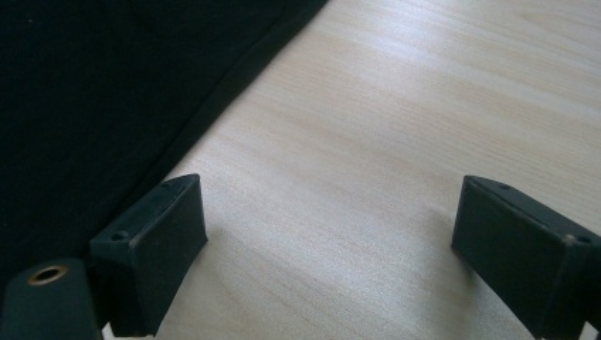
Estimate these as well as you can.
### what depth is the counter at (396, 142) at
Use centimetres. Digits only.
12.9

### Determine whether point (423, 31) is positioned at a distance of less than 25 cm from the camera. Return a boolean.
True

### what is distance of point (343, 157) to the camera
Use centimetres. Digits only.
12.5

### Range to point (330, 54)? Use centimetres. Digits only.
15.4

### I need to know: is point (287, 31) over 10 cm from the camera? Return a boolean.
True

